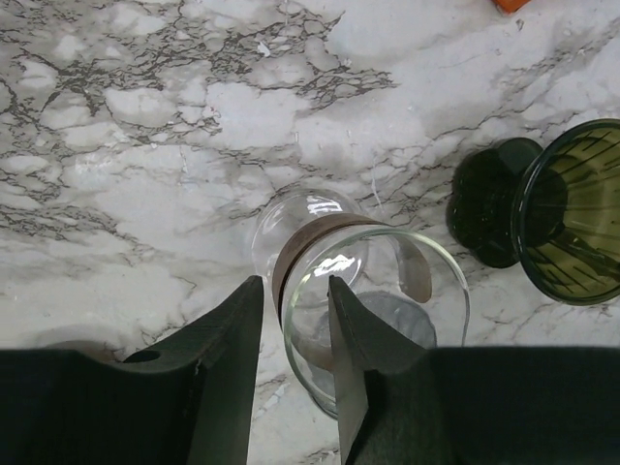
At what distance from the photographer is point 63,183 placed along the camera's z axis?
0.751 feet

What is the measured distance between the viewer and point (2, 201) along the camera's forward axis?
22.4 cm

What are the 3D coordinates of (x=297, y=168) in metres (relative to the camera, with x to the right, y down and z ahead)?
(-0.010, -0.047, 0.256)

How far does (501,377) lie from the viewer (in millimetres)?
32

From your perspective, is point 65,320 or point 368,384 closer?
point 368,384

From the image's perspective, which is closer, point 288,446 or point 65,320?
point 65,320

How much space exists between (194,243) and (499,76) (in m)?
0.247

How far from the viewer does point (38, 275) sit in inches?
9.26

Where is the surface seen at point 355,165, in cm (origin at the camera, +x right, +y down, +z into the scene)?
(2.9, -5.0, 26.3)

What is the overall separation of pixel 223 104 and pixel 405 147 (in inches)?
5.01

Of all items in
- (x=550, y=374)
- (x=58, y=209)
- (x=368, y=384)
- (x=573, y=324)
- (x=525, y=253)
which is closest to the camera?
(x=550, y=374)

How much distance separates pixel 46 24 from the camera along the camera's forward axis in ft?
0.700

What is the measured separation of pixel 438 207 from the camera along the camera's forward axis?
11.09 inches

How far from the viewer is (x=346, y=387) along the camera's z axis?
0.099 metres

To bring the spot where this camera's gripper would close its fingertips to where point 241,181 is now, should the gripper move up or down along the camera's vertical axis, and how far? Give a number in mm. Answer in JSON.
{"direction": "up", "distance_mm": 55}

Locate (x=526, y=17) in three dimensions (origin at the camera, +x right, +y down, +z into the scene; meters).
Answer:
(0.153, -0.158, 0.270)

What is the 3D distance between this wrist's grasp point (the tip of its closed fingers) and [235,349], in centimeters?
4.9

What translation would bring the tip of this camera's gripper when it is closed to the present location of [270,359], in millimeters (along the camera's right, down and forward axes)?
(-24, 70, 127)

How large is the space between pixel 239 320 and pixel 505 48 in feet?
0.910

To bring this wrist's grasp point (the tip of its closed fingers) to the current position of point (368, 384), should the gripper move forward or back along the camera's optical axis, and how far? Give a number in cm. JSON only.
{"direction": "back", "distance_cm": 8.7}

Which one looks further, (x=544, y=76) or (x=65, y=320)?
(x=544, y=76)

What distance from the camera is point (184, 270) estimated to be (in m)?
0.253

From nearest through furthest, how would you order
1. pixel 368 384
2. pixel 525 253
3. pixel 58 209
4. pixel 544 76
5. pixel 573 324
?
pixel 368 384
pixel 525 253
pixel 58 209
pixel 544 76
pixel 573 324

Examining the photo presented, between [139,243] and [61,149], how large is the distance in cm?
7.1

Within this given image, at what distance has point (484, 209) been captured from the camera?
10.90 inches

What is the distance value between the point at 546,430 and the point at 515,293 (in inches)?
12.51
